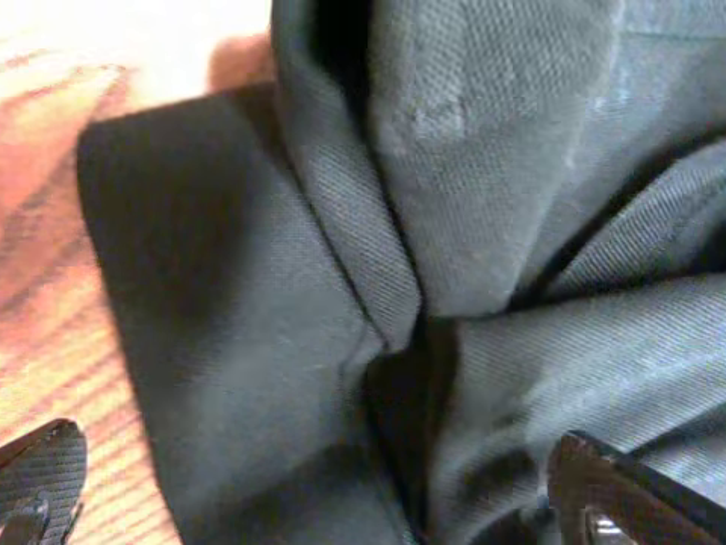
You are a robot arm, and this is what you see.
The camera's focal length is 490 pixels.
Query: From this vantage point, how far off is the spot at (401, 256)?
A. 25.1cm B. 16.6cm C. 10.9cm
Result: C
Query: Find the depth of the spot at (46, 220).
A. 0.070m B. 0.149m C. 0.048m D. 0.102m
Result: D
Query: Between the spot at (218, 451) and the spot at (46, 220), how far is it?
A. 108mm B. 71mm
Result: B
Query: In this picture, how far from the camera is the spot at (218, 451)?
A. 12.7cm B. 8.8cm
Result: A
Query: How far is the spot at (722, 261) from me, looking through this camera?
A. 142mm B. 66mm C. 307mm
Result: A
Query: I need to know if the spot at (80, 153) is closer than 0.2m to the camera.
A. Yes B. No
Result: A
